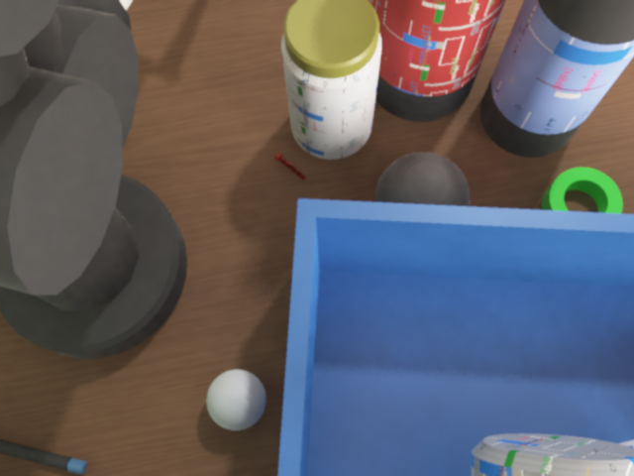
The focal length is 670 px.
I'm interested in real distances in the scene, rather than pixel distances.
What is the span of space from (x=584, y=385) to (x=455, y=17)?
263mm

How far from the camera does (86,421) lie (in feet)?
1.526

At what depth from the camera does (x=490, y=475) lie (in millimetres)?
309

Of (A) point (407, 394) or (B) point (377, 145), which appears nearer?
(A) point (407, 394)

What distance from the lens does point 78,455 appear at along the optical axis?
45.8cm

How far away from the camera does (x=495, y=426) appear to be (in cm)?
45.6

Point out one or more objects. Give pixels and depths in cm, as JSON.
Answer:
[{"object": "ball", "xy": [236, 400], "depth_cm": 42.9}, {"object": "jar", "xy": [331, 73], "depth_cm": 40.5}, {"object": "pen", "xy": [13, 449], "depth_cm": 45.2}]

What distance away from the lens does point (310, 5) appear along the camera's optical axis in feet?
1.351

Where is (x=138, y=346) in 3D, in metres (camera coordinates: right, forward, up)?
(-0.130, 0.481, -0.079)

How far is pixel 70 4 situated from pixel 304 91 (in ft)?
0.487

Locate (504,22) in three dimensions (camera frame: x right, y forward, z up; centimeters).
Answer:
(15.7, 55.8, 18.0)

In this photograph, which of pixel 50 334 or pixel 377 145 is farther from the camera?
pixel 377 145

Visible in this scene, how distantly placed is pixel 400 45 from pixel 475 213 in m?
0.137

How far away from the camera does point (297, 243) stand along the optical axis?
1.235 feet

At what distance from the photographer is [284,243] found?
1.649 feet

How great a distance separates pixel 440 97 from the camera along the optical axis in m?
0.498

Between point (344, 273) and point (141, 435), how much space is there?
0.183m
